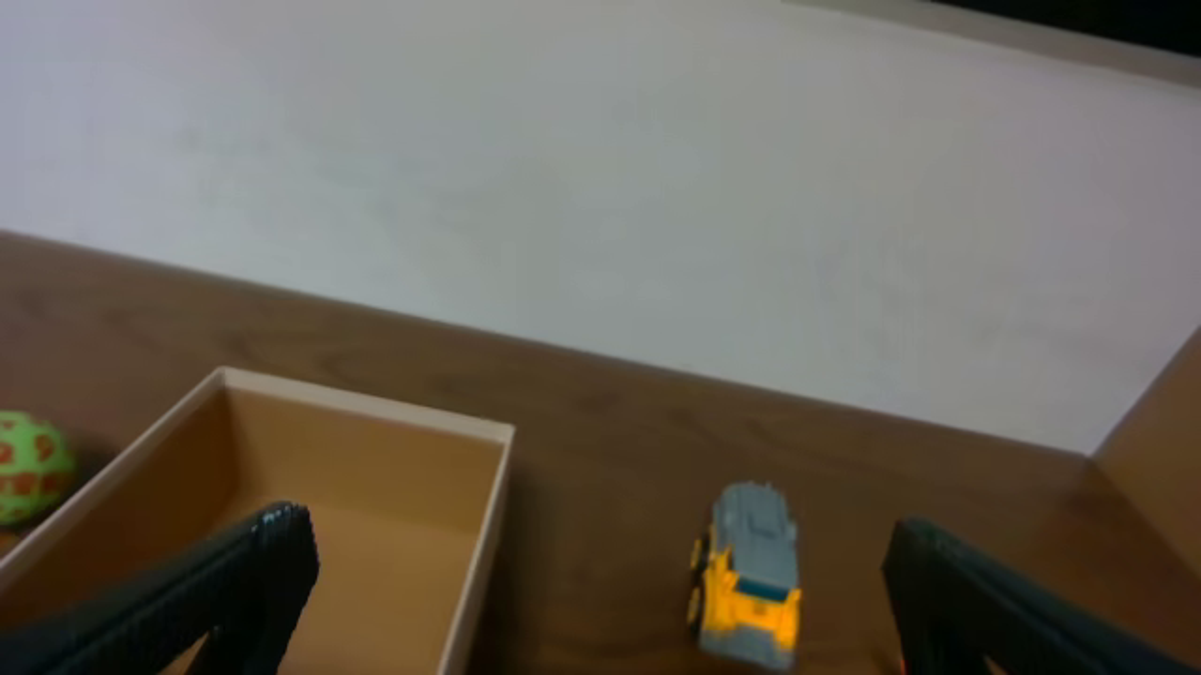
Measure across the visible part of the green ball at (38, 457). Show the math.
Physical span: about 5.4 cm
Edge pixels: (38, 419), (38, 512)
Apparent span = 512 - 419 = 93 px
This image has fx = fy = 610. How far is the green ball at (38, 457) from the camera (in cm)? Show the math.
Distance = focal length * physical span / apparent span = 610 * 5.4 / 93 = 35.4 cm
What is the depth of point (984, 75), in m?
0.48
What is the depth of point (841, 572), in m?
0.45
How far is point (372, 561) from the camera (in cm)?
39.1
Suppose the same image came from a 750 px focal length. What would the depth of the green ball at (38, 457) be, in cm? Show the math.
Distance = focal length * physical span / apparent span = 750 * 5.4 / 93 = 43.5 cm
